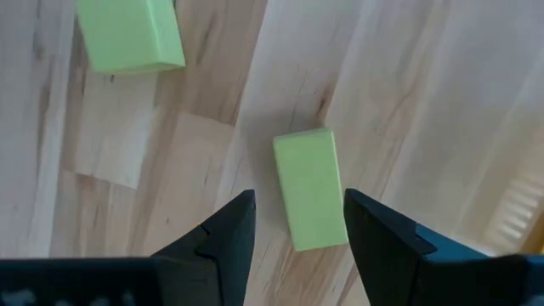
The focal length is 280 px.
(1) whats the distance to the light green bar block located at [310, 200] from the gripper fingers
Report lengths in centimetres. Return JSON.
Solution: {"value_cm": 3.1}
